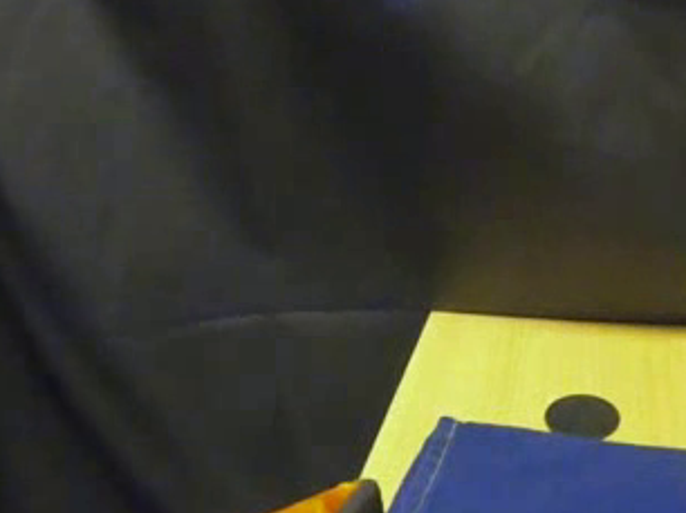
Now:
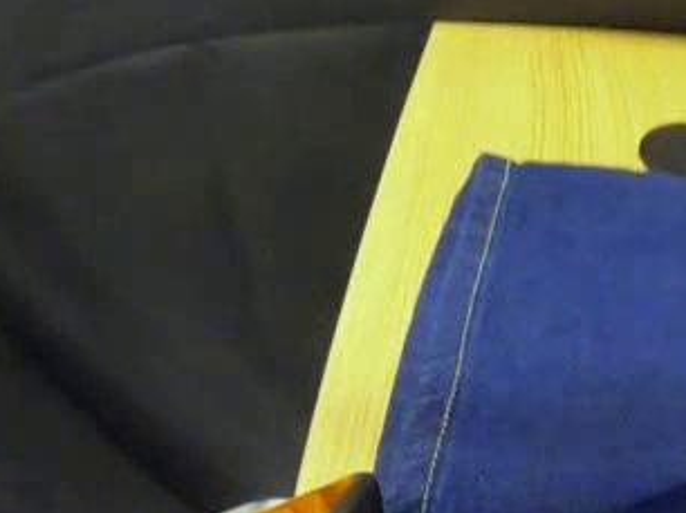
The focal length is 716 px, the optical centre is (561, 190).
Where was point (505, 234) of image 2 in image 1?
[448, 462]
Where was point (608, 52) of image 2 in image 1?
[544, 340]
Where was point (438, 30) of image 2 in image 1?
[432, 318]
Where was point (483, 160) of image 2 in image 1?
[441, 420]
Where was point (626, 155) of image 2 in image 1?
[535, 418]
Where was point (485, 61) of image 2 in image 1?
[458, 346]
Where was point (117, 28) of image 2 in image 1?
[211, 296]
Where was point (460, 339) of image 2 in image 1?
out of view
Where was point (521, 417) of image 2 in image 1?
out of view
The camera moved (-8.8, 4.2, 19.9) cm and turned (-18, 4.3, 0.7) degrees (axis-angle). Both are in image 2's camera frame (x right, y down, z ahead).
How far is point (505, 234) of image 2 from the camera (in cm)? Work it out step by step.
Same point in image 1: (448, 462)
Lens distortion: too large to triangulate
Estimated depth ~ 29.3 cm
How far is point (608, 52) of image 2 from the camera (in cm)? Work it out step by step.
Same point in image 1: (544, 340)
Lens distortion: too large to triangulate
Estimated depth ~ 43.9 cm
